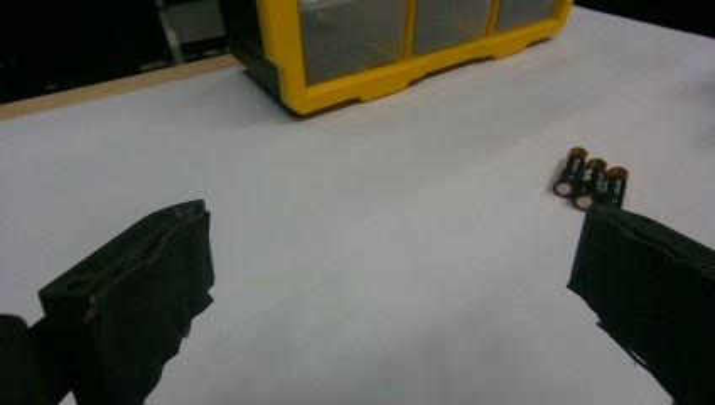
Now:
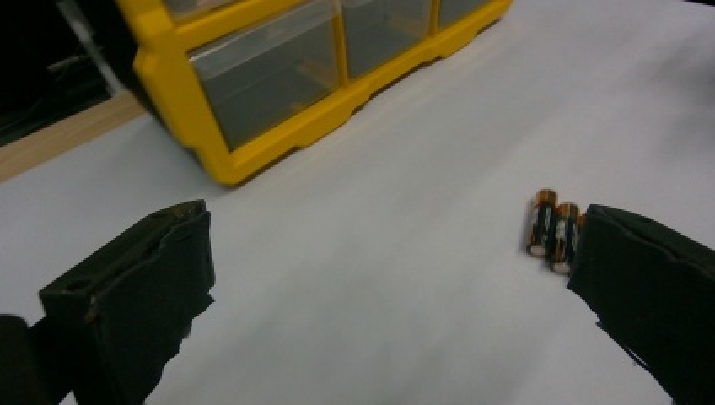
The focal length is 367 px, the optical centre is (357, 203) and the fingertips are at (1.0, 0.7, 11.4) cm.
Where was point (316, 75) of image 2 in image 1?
[382, 49]
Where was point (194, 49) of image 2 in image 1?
out of view
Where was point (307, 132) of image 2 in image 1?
[369, 88]
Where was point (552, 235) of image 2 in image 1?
[578, 177]
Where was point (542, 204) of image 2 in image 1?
[571, 156]
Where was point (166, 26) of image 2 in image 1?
out of view
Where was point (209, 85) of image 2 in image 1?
[304, 18]
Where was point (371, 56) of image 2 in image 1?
[433, 44]
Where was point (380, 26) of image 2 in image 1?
[442, 27]
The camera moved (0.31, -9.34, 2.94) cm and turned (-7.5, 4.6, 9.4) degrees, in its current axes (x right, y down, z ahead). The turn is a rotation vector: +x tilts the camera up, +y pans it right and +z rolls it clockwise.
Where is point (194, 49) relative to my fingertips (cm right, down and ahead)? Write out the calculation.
Same point in image 1: out of view, so can't triangulate
Depth by eye ≈ 20.7 cm
Right of the camera = (x − centre x) × depth / focal length = (194 − 357) × 20.7 / 367 = -9.2 cm
Down from the camera = (y − centre y) × depth / focal length = (49 − 203) × 20.7 / 367 = -8.7 cm
Offset = (right, down, depth) − fingertips = (-9.2, -8.7, 20.7) − (1.0, 0.7, 11.4) = (-10.2, -9.4, 9.3) cm
Between the fingers? no
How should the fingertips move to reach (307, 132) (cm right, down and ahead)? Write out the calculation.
Same point in image 1: (369, 88)
Lens distortion: small
Without the rotation = (369, 88) rotated by (7.5, -4.6, -9.4) degrees = (315, 34)
Parallax in y = 34 − 132 = -98 px
Pixels from centre = 34 − 203 = -169 px
Depth = (focal length × move down − pixels from centre × move ahead) / parallax = (367 × (-9.34) − (-169) × 2.94) / (-98) = (-3427.78 − (-496.86)) / (-98) = -2930.92 / (-98) = 29.9 cm
Right of the camera = (x − centre x) × depth / focal length = (307 − 357) × 29.9 / 367 = -4.1 cm
Down from the camera = (y − centre y) × depth / focal length = (132 − 203) × 29.9 / 367 = -5.8 cm
Offset = (right, down, depth) − fingertips = (-4.1, -5.8, 29.9) − (1.0, 0.7, 11.4) = (-5.1, -6.5, 18.5) cm
Between the fingers? no
